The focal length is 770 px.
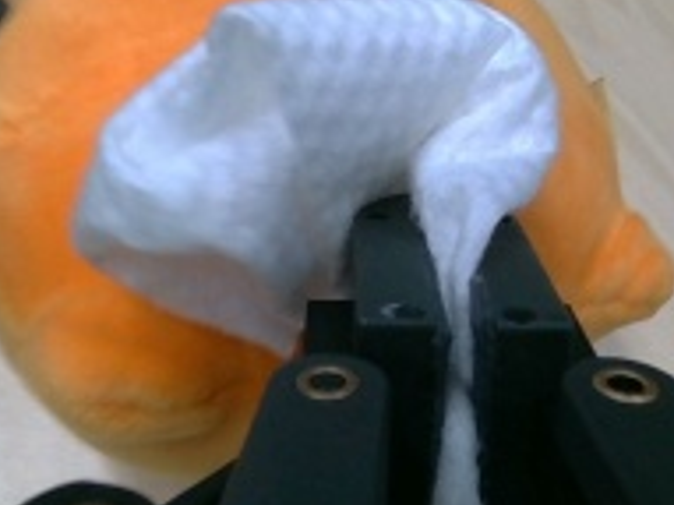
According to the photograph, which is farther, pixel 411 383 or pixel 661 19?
pixel 661 19

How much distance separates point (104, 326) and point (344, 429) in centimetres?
5.9

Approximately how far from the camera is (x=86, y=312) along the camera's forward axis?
11.9 centimetres

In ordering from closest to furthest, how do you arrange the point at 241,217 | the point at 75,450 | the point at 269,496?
the point at 269,496 < the point at 241,217 < the point at 75,450

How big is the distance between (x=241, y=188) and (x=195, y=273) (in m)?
0.012

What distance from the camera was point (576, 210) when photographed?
0.373ft

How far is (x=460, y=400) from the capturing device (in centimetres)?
8.1

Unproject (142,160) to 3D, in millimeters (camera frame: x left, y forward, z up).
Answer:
(22, 88, 11)

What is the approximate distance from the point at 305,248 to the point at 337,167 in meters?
0.011

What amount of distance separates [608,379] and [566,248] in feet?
0.148

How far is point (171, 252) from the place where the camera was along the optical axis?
0.090m

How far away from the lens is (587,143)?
0.120 metres

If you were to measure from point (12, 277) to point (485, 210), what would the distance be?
78mm

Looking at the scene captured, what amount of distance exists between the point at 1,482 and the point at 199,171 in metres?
0.109

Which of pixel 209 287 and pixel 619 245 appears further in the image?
pixel 619 245

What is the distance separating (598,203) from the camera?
4.67 inches

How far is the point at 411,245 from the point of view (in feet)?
0.291

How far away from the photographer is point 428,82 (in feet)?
0.305

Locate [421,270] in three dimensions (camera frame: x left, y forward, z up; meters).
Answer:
(-0.009, 0.084, -0.002)

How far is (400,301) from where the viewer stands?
7.8 centimetres

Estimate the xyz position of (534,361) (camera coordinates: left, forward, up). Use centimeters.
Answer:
(-1.9, 7.4, -1.0)

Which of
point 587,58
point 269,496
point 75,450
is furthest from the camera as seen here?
point 587,58

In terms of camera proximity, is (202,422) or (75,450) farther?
(75,450)
